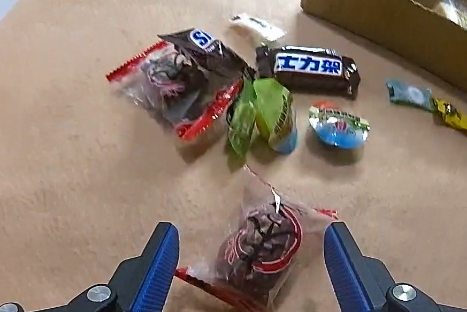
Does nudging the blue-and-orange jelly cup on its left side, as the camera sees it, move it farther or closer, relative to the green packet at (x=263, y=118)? Farther
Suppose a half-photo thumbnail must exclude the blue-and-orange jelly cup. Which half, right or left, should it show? Left
